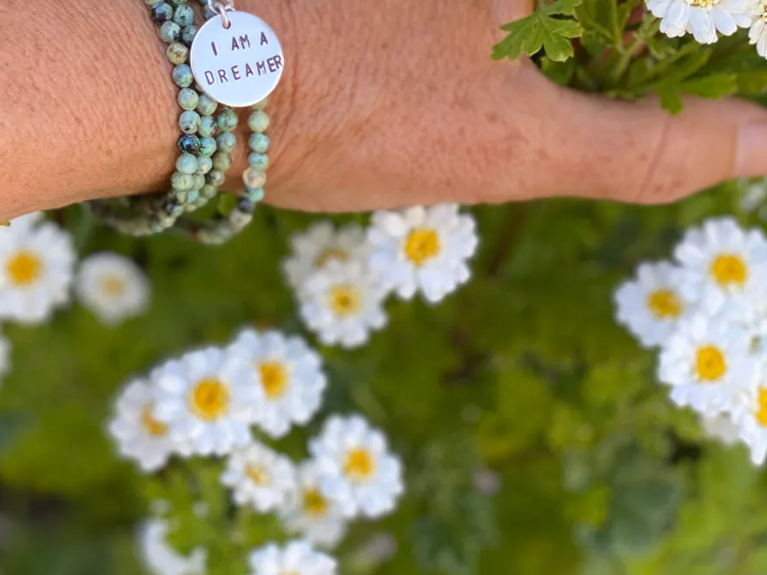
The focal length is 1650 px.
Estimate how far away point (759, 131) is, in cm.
34.5
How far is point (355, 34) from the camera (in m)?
0.35
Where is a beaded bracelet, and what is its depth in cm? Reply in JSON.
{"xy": [189, 80], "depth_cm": 32.9}
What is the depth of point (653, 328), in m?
0.36
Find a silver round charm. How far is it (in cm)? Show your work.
Pixel: (236, 58)
Opposite edges: (219, 14), (254, 104)
Apparent span = sqrt((254 - 219)**2 + (104 - 14)**2) = 97 px
Actual span ~ 1.9 cm
Depth = focal length * actual span / apparent span = 1650 * 1.9 / 97 = 32.3 cm
